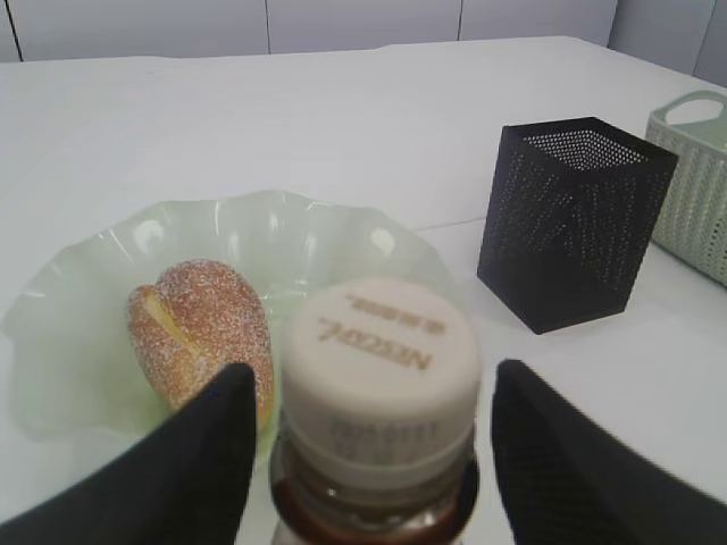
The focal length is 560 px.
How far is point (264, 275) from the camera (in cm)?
36.0
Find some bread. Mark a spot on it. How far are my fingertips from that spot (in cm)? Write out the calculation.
Where the fingertips would meet: at (375, 401), depth ≈ 12.0 cm
Bread: at (198, 330), depth ≈ 24.9 cm
Forward = object depth − fingertip depth = 24.9 − 12.0 = 12.9 cm
Right of the fingertips ≈ -7.6 cm
Down from the fingertips ≈ 0.2 cm
Distance = √(forward² + right² + down²) = √(12.9² + (-7.6)² + 0.2²) = 15.0 cm
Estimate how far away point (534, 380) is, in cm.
10.7
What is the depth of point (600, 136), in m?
0.36
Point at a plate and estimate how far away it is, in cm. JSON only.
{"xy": [283, 237], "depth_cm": 36.6}
